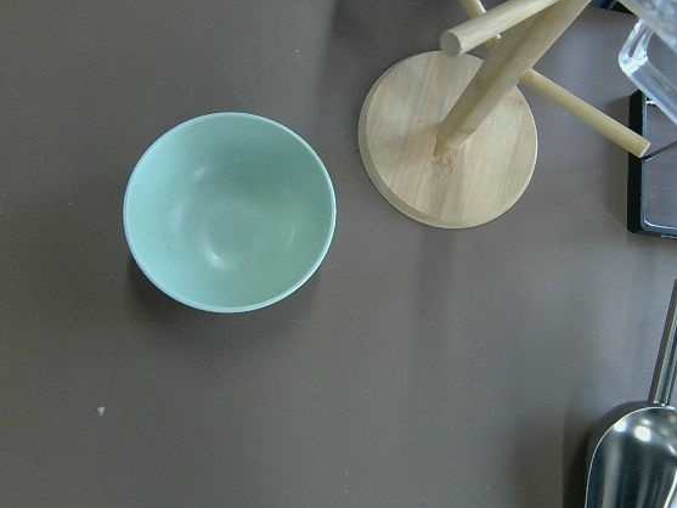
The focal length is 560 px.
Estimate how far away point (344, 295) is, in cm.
42.6
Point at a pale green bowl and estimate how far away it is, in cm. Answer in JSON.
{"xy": [231, 196], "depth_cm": 41.2}
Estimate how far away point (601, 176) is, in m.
0.485
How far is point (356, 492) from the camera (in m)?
0.400
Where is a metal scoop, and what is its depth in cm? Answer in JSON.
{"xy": [652, 463], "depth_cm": 41.8}
